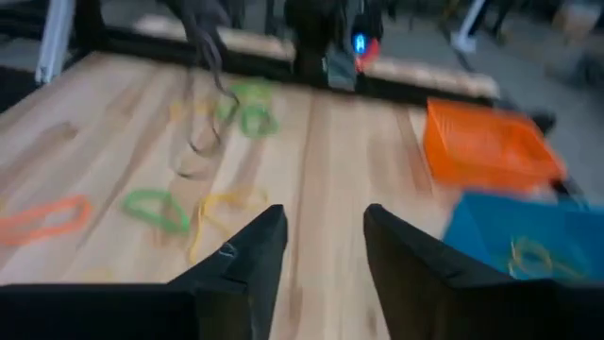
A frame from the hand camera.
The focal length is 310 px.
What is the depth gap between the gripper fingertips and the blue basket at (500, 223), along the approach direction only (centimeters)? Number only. 18.7
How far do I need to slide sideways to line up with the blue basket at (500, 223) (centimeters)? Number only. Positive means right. 20.2
